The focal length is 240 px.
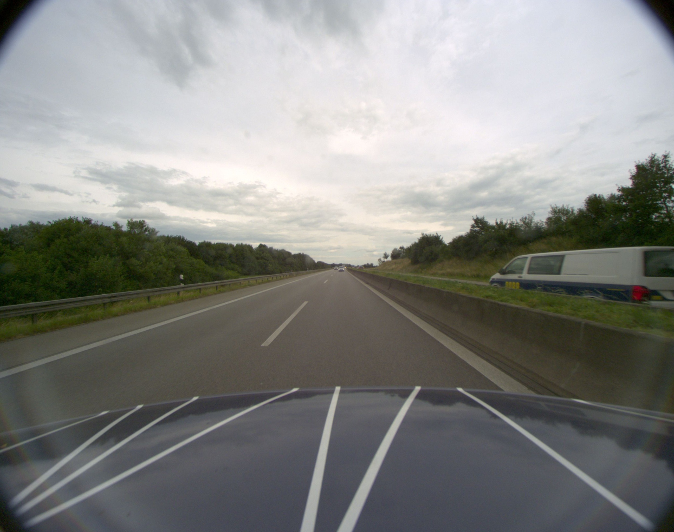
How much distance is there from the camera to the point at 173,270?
131 ft

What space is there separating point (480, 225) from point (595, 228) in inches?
778

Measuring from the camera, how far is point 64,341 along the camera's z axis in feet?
19.5

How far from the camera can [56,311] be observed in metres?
6.97

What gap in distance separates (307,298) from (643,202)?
81.4ft

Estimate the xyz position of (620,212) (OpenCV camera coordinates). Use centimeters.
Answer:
(2208, -437, 1854)

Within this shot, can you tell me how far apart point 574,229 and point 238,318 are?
32.7m

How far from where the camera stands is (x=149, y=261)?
114 feet

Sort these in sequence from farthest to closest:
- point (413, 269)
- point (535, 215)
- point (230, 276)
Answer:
point (413, 269), point (230, 276), point (535, 215)

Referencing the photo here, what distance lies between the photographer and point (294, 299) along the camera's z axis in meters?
12.2

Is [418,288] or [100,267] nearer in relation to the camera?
[418,288]

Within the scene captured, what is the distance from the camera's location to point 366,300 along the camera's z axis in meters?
11.1

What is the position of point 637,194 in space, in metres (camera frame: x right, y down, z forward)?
(22.33, -5.50, 17.69)

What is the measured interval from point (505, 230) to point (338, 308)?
114 feet

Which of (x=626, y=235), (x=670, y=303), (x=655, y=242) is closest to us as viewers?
(x=670, y=303)

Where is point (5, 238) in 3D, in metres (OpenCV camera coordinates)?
(-76.69, -6.93, 54.44)

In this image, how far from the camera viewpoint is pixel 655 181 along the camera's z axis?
55.4ft

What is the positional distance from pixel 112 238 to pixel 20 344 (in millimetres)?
33804

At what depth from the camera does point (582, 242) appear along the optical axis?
2339 centimetres

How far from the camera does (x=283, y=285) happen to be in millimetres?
21179

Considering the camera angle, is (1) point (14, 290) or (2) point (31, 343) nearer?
(2) point (31, 343)

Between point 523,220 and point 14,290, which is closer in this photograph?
point 14,290

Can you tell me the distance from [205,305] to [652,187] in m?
31.0
